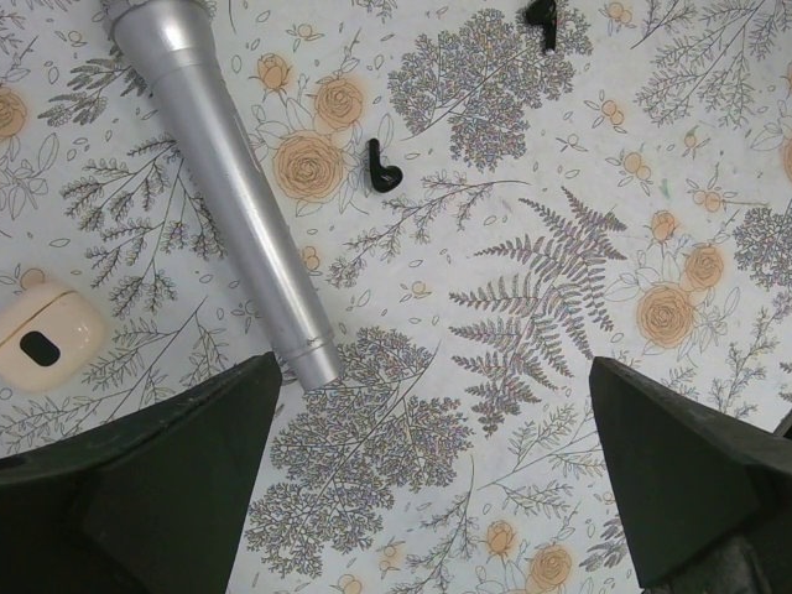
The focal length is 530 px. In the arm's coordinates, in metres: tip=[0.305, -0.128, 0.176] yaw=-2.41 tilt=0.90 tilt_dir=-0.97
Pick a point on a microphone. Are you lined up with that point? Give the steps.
Microphone: at (157, 30)
Where the gripper would land if it went straight down: (391, 339)
Gap right in the picture ≈ -0.114 m
Gap up in the picture ≈ 0.150 m
Picture right, in the arm's axes = (cos(yaw), sin(yaw)) = (cos(-2.41), sin(-2.41)) = (-0.744, -0.668)
Picture up, in the arm's axes = (-sin(yaw), cos(yaw)) = (0.668, -0.744)
Move = gap right × picture right + gap up × picture up = -0.114 × (-0.744, -0.668) + 0.150 × (0.668, -0.744) = (0.185, -0.035) m
Goal = tip + move = (0.305, -0.128) + (0.185, -0.035) = (0.490, -0.163) m
Length of the move = √(0.185² + (-0.035)²) = 0.188 m
Lined up (within 0.02 m)? 0.188 ≥ 0.02, so no
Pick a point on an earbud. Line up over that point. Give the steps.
Earbud: at (387, 176)
Where the gripper would land if it went straight down: (391, 339)
Gap right in the picture ≈ -0.003 m
Gap up in the picture ≈ 0.093 m
Picture right, in the arm's axes = (cos(yaw), sin(yaw)) = (cos(-2.41), sin(-2.41)) = (-0.744, -0.668)
Picture up, in the arm's axes = (-sin(yaw), cos(yaw)) = (0.668, -0.744)
Move = gap right × picture right + gap up × picture up = -0.003 × (-0.744, -0.668) + 0.093 × (0.668, -0.744) = (0.064, -0.067) m
Goal = tip + move = (0.305, -0.128) + (0.064, -0.067) = (0.369, -0.195) m
Length of the move = √(0.064² + (-0.067)²) = 0.093 m
Already lined up (within 0.02 m)? 0.093 ≥ 0.02, so no
